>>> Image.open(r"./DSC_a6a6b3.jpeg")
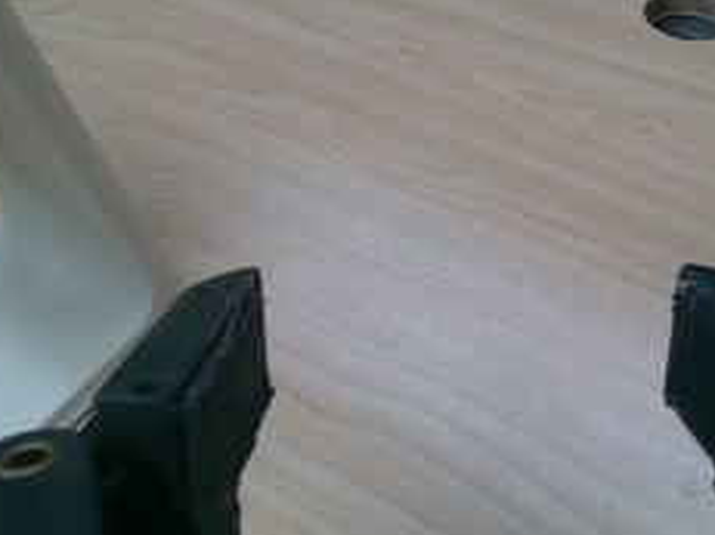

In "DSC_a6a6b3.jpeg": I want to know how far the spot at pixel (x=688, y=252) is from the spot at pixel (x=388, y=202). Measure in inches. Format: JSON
{"result_in": 4.9}
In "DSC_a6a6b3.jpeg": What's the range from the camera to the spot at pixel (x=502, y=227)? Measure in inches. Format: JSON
{"result_in": 10.9}
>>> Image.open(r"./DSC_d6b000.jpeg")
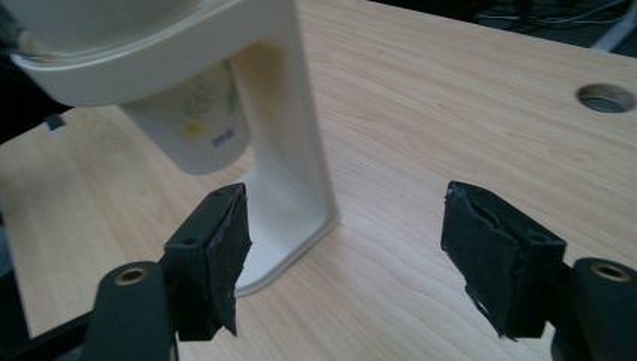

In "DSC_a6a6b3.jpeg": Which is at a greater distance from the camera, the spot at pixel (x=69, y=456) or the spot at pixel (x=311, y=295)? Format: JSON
{"result": "spot at pixel (x=311, y=295)"}
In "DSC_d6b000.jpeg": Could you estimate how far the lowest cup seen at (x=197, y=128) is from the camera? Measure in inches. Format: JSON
{"result_in": 6.7}
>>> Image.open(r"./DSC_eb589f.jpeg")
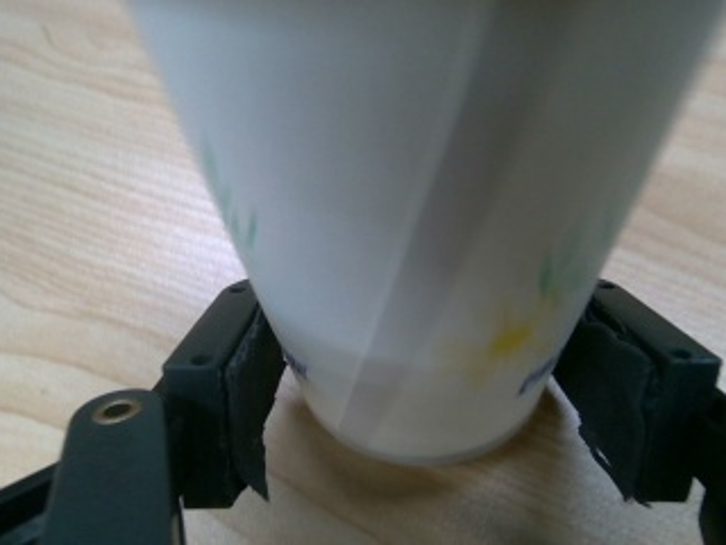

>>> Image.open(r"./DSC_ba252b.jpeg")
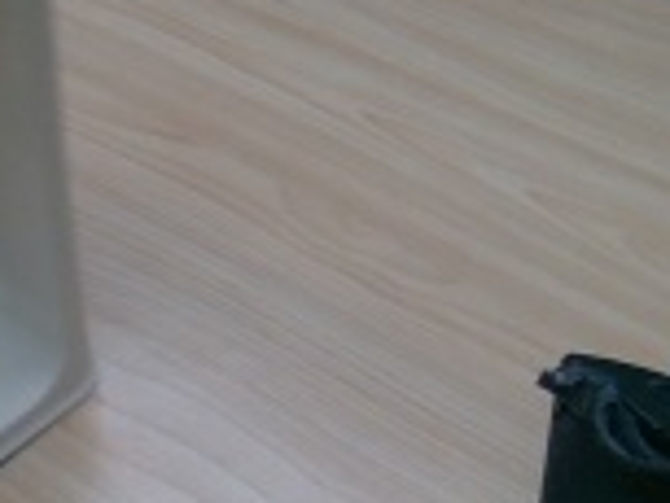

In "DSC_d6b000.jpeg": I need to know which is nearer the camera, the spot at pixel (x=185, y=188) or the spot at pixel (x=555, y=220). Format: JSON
{"result": "spot at pixel (x=555, y=220)"}
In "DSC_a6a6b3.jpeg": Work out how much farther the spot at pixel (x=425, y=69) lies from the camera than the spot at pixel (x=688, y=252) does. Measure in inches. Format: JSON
{"result_in": 3.6}
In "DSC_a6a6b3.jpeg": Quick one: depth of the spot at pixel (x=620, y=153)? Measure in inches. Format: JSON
{"result_in": 11.5}
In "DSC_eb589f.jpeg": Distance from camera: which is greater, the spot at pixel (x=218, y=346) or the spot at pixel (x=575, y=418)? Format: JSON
{"result": "spot at pixel (x=575, y=418)"}
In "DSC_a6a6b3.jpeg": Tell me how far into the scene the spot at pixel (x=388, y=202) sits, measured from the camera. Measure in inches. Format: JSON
{"result_in": 11.6}
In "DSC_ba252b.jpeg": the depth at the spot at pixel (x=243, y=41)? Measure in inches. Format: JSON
{"result_in": 17.6}
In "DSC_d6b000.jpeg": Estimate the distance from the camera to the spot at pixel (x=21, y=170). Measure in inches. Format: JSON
{"result_in": 15.9}
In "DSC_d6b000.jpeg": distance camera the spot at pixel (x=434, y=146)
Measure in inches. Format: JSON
{"result_in": 12.5}
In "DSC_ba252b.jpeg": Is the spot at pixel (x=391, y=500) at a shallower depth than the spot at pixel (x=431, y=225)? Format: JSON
{"result": true}
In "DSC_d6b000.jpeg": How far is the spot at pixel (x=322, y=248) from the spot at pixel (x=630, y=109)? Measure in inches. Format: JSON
{"result_in": 12.7}
